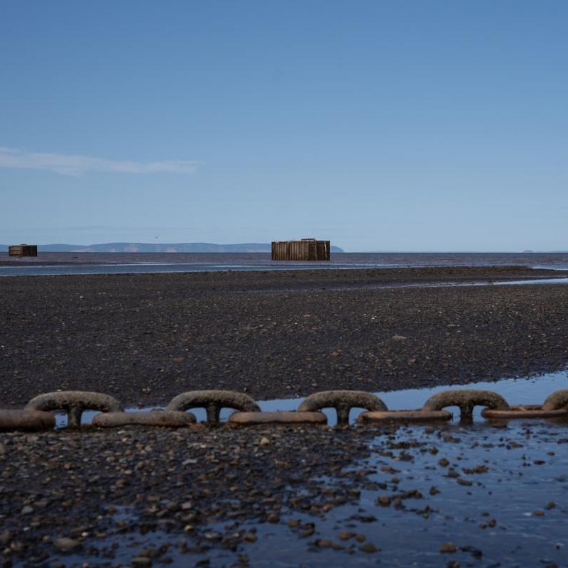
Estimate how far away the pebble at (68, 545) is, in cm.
443.8
